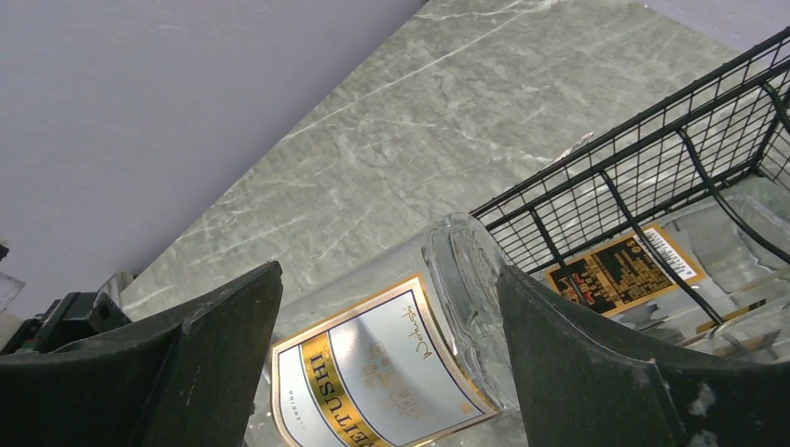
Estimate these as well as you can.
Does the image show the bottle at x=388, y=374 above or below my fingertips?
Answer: below
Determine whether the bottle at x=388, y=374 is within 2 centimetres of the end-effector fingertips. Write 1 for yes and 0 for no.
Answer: 0
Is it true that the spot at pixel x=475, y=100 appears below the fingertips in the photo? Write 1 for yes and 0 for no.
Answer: 0
